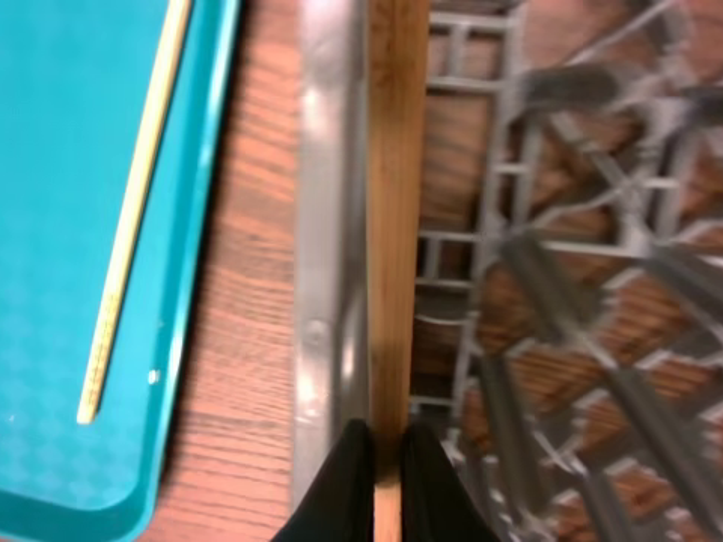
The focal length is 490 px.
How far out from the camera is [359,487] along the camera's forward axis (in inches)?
2.94

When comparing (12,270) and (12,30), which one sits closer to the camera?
(12,30)

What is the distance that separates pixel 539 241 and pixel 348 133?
0.085m

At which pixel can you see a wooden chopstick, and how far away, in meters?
[396, 226], 0.071 meters

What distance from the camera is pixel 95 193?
204 mm

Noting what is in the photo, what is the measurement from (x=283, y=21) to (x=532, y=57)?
0.088 metres

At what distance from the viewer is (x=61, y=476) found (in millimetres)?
257

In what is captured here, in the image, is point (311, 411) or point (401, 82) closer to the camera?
point (401, 82)

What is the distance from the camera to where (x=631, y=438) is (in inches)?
8.22

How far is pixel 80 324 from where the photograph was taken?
0.225 m

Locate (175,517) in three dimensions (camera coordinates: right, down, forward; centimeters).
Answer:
(-9.7, 12.9, 26.0)

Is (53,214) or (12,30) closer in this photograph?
(12,30)

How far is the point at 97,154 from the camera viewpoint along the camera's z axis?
19.8cm

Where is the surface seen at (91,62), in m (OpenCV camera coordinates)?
(-0.101, -0.078, 0.186)

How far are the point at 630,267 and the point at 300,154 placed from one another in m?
0.135

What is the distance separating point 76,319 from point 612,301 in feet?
0.762

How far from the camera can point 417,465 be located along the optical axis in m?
0.073

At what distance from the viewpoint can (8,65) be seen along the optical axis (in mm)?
191
